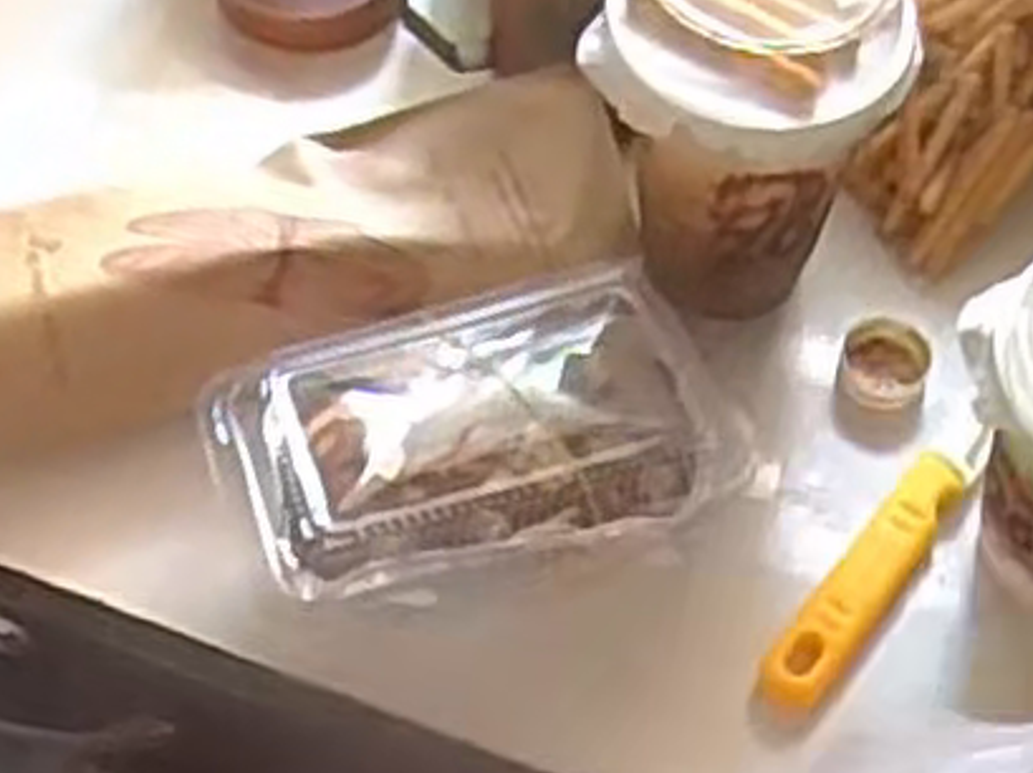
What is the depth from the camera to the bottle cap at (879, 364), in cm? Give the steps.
Edges: (884, 315), (884, 414)
True span across the line of sight ≈ 3.4 cm
Span in pixels = 414 - 315 = 99 px
Focal length ≈ 1750 px
Distance from the camera = focal length * true span / span in pixels = 1750 * 3.4 / 99 = 60.1 cm
